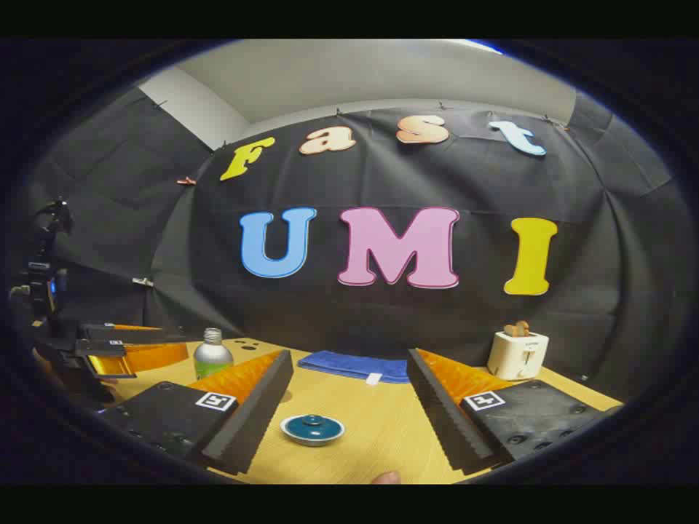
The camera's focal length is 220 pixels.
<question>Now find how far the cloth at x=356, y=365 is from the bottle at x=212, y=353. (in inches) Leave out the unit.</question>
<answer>19.1</answer>
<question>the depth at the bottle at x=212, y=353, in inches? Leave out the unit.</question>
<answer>9.7</answer>
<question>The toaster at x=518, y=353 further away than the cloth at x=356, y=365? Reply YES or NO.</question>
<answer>NO.</answer>
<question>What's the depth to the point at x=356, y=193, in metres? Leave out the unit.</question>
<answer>0.684</answer>
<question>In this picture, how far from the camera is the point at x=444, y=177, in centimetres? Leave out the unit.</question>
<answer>60.1</answer>
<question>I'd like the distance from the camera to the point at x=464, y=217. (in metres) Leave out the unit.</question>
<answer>0.579</answer>
